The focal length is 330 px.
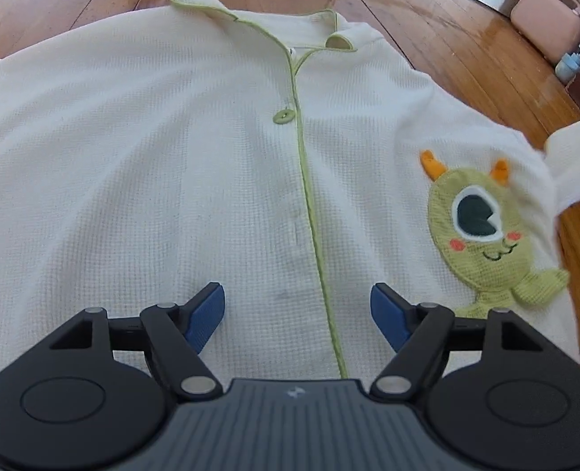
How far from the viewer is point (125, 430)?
1.82 inches

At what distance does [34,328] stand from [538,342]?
0.624 ft

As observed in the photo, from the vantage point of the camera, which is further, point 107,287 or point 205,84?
point 205,84

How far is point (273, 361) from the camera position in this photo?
144 mm

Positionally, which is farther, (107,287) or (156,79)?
(156,79)

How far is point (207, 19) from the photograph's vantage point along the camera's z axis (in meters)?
0.232

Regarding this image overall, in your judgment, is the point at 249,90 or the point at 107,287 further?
the point at 249,90

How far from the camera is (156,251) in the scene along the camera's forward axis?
155mm

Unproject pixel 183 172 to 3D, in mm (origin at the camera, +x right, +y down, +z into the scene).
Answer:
(-61, -36, 180)

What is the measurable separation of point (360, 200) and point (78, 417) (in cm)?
18.1

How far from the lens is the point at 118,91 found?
7.53 inches

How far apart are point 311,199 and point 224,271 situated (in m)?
0.063

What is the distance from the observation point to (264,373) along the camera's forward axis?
0.140 m

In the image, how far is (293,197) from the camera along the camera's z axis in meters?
0.184

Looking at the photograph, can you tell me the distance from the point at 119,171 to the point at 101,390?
13.7 centimetres

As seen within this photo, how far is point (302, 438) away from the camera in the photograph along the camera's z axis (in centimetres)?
4.9

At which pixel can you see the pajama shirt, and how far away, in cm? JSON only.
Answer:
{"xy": [157, 150], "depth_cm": 17.8}

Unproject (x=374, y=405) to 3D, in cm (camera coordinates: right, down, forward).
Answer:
(1.6, 3.3, 5.6)
